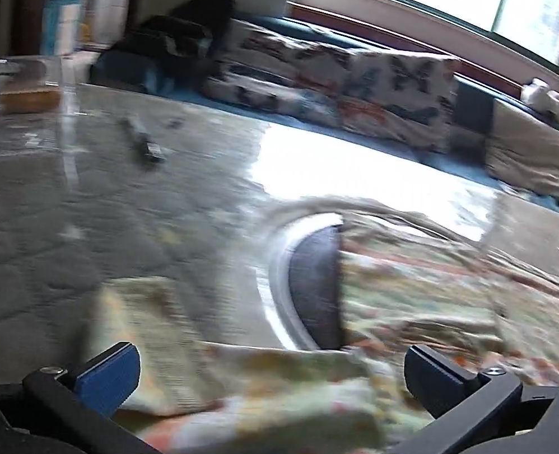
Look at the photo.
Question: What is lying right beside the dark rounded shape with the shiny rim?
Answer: A crumpled multicoloured cloth

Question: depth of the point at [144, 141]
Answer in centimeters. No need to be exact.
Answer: 45 centimetres.

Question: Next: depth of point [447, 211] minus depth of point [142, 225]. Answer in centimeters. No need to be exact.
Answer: 18 centimetres.

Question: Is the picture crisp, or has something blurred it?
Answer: It's quite blurry, with smeared detail that looks like motion blur.

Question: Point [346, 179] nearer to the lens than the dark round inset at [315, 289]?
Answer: No.

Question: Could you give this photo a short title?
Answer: Gripper over a patterned cloth

